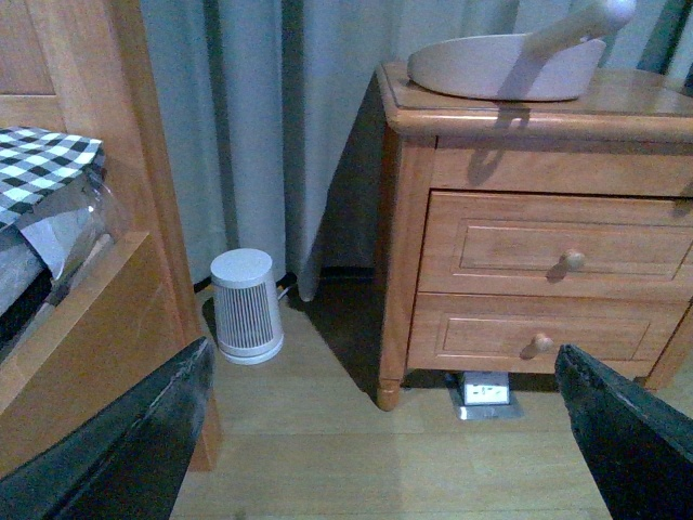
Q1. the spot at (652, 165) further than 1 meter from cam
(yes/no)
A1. no

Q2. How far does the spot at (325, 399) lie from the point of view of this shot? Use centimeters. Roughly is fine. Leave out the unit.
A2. 77

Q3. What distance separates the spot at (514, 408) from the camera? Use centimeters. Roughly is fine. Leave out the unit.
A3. 74

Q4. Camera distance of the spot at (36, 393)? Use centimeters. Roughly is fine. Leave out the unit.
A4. 28

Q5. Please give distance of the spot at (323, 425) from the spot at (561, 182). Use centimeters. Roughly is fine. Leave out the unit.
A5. 52

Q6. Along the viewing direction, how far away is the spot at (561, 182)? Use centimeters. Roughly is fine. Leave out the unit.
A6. 50

